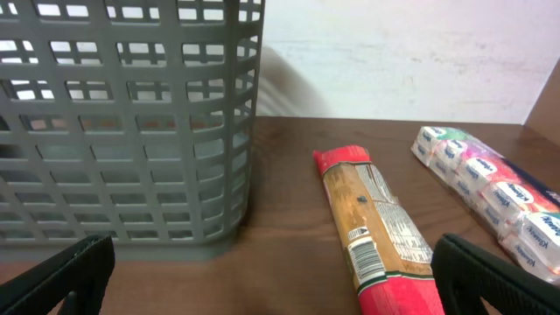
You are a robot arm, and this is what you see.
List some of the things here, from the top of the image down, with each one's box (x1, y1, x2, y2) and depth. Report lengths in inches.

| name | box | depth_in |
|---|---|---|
| gray plastic basket | [0, 0, 264, 260] | 7.2 |
| tissue pack bundle | [411, 127, 560, 284] | 11.6 |
| red brown snack package | [313, 145, 444, 315] | 10.4 |

